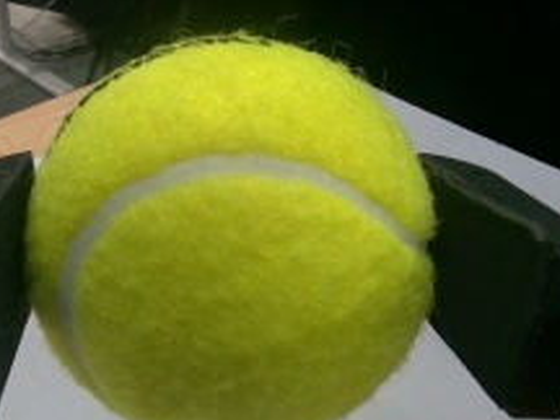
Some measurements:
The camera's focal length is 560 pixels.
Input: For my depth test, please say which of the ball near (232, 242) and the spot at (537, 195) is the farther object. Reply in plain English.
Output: The spot at (537, 195) sits farther back.
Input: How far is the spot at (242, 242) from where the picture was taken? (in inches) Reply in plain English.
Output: About 3.1 inches from the camera.
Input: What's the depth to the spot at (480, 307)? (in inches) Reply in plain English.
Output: Approximately 3.7 inches.
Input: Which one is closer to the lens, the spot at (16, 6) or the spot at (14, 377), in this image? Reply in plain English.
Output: Closer: the spot at (14, 377)
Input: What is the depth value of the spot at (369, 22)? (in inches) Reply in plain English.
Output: 51.9 inches, roughly.
